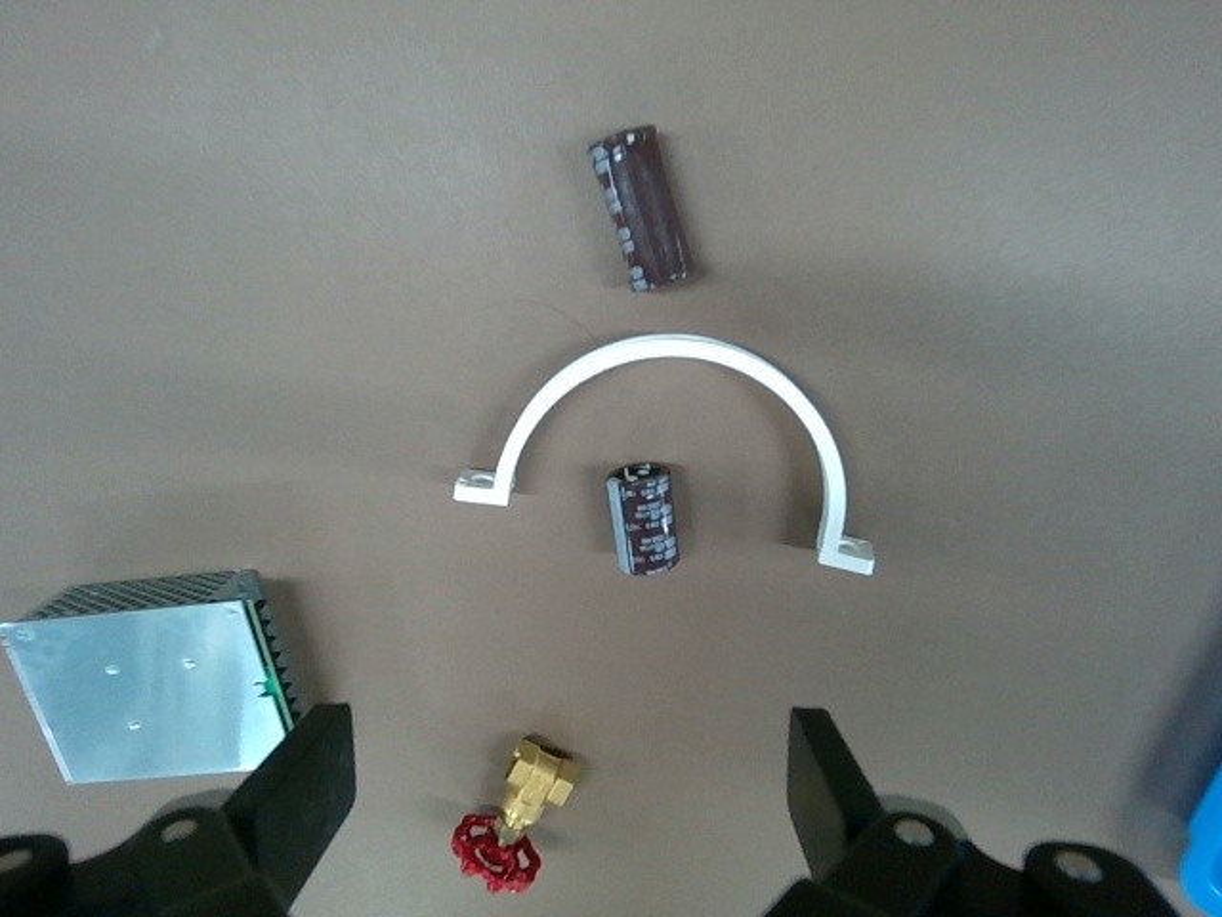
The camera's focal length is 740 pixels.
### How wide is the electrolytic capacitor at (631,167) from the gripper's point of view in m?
0.026

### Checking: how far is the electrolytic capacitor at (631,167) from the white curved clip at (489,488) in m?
0.152

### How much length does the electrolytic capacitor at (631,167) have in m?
0.061

